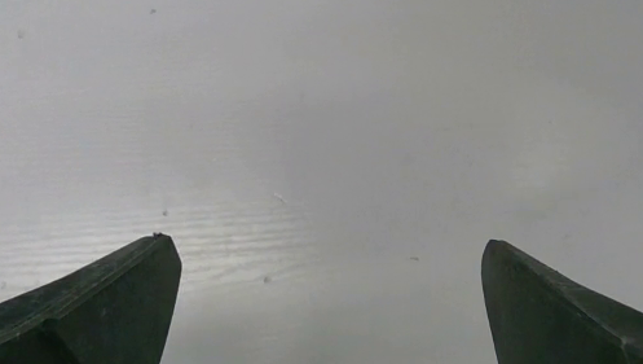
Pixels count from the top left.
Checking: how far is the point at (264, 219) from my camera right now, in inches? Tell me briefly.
The distance between the lens and the point at (264, 219) is 13.2 in.
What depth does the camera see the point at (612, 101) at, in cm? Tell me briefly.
The point at (612, 101) has a depth from the camera of 39.2 cm.
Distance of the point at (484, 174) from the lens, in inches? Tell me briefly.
Seen from the camera, the point at (484, 174) lies at a depth of 14.3 in.
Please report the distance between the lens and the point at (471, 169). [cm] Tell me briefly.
The camera is separated from the point at (471, 169) by 36.3 cm.
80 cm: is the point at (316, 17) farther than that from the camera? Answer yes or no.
No
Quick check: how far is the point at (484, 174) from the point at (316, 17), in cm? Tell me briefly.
The point at (316, 17) lies at a distance from the point at (484, 174) of about 15.0 cm.
